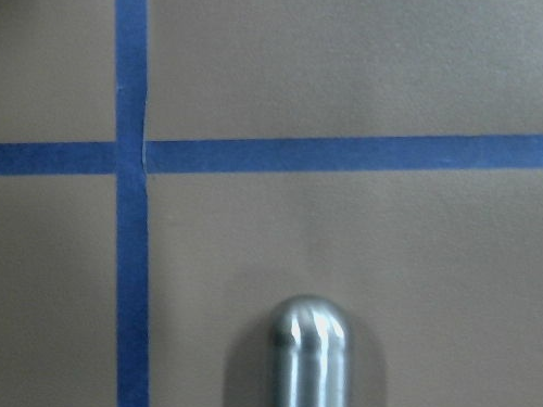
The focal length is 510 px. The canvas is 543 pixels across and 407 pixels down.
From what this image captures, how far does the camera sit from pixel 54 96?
0.497 feet

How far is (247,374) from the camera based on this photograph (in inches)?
5.87

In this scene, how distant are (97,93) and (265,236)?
6.7 cm

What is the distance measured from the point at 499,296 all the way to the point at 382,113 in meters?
0.06

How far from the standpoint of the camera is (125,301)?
15.0cm

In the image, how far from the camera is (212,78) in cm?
15.1

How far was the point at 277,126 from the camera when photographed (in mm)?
151

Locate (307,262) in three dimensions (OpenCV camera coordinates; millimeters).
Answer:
(11, 17, 150)

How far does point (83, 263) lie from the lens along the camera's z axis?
0.494ft

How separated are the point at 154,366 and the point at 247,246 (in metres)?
0.05

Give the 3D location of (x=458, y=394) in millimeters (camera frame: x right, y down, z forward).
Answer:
(55, 56, 149)

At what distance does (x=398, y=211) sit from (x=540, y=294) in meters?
0.05

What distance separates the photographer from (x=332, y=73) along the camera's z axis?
0.495ft

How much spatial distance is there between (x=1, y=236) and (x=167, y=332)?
0.06 metres

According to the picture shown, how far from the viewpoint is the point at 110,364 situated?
150mm

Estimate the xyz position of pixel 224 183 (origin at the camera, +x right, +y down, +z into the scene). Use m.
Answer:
(-0.014, -0.006, 0.150)

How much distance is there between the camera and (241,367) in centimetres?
14.9
